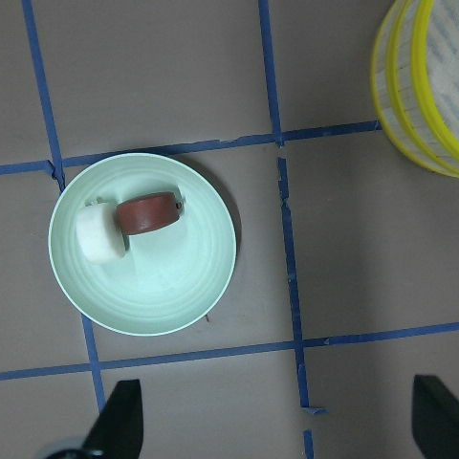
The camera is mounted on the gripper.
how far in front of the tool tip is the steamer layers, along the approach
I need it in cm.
25
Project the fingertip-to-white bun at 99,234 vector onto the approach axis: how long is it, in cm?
30
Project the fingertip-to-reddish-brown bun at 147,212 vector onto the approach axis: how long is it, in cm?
29
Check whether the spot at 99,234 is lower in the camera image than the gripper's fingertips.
no
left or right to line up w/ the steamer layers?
right
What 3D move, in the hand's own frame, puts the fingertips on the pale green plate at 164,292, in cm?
left by 10; down by 5; forward by 34
